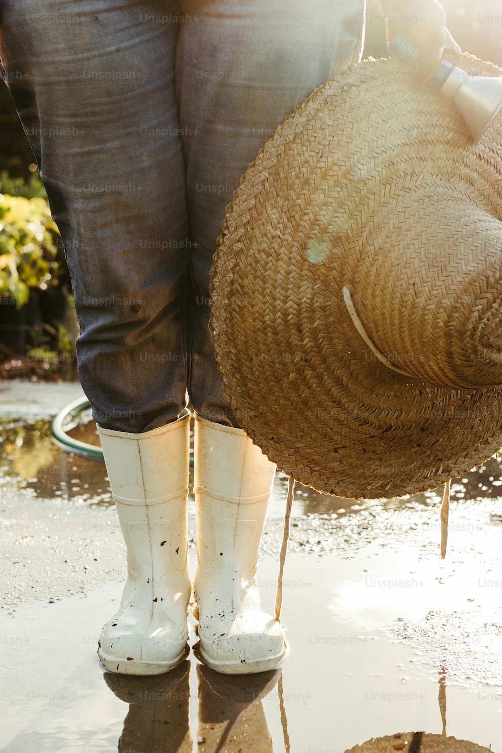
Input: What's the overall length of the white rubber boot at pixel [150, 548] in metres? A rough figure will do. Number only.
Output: 0.3
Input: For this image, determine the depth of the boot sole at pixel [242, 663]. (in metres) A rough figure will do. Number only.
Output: 1.5
